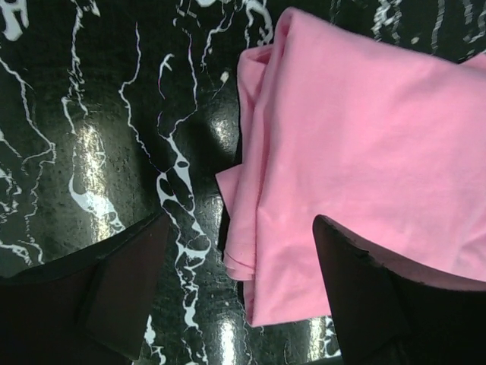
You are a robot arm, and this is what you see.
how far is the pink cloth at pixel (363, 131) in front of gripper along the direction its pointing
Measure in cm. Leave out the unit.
7.9
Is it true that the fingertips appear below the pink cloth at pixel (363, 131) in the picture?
yes
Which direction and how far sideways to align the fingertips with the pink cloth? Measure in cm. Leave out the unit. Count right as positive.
+8.4
